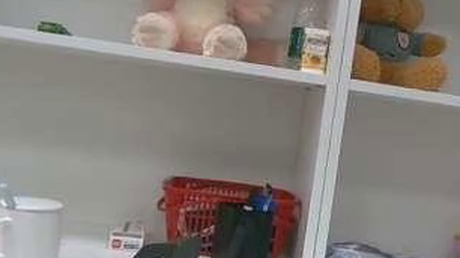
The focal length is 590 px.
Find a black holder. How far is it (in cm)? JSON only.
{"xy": [242, 239], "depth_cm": 94.3}
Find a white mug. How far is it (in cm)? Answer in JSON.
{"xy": [27, 236], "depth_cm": 79.0}
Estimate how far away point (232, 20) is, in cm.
109.1
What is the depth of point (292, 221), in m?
1.074
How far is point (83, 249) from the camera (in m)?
0.971
